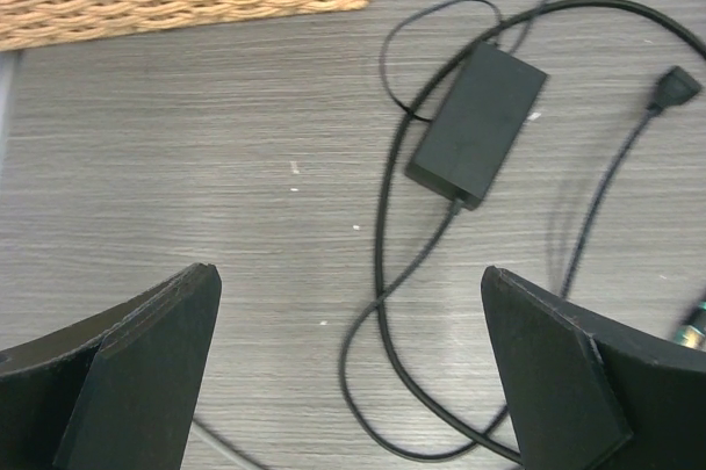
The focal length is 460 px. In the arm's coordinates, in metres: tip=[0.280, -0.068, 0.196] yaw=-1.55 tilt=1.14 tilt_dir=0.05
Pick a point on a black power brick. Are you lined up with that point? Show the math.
Black power brick: at (459, 157)
Going straight down, the gripper lands at: (368, 310)
Error right in the image ≈ 0.062 m
Error up in the image ≈ 0.098 m
Image right, in the arm's axes = (cos(yaw), sin(yaw)) = (cos(-1.55), sin(-1.55)) = (0.021, -1.000)
Image up, in the arm's axes = (-sin(yaw), cos(yaw)) = (1.000, 0.021)
Move = error right × image right + error up × image up = 0.062 × (0.021, -1.000) + 0.098 × (1.000, 0.021) = (0.099, -0.060) m
Goal = tip + move = (0.280, -0.068) + (0.099, -0.060) = (0.379, -0.128) m
Length of the move = √(0.099² + (-0.060)²) = 0.116 m
Lined up (within 0.02 m)? 0.116 ≥ 0.02, so no
